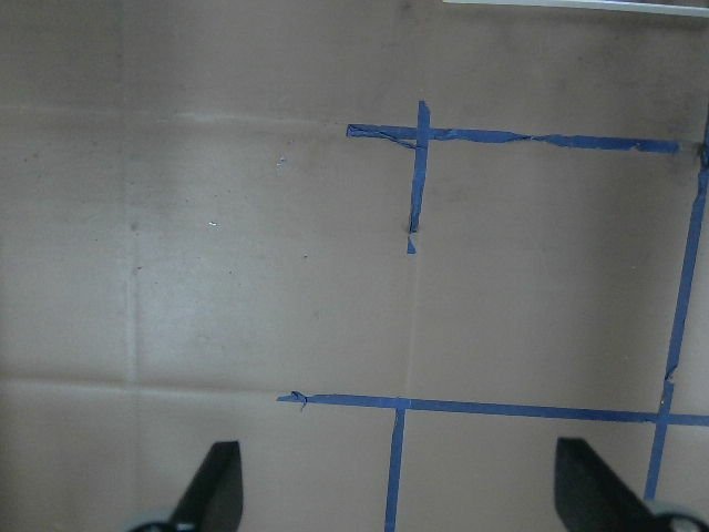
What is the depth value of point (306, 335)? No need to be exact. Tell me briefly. I'd estimate 466 millimeters.
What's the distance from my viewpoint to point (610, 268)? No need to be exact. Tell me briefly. I'd say 450 millimeters.
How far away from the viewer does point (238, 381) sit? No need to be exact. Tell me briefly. It's about 475 millimeters away.
